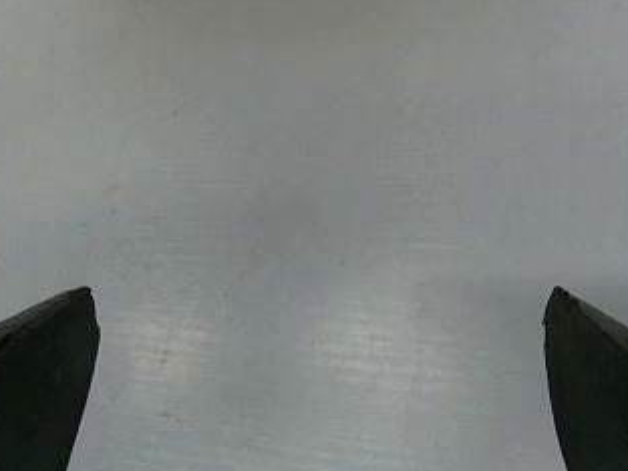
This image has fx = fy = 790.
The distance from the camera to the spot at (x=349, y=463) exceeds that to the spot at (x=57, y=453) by 132 mm.
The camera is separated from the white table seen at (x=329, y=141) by 307 mm.
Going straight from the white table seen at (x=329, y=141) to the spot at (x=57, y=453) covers 195 mm.
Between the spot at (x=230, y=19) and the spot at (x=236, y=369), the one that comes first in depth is the spot at (x=236, y=369).
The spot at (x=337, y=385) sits 276 mm from the camera.
